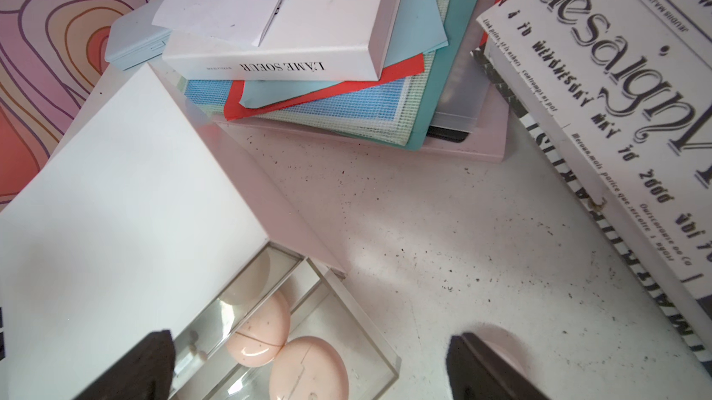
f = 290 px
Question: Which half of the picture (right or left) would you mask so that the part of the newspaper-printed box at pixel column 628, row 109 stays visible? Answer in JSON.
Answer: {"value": "left"}

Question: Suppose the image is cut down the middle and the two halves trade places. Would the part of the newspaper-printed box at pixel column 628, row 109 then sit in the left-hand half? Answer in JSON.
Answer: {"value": "yes"}

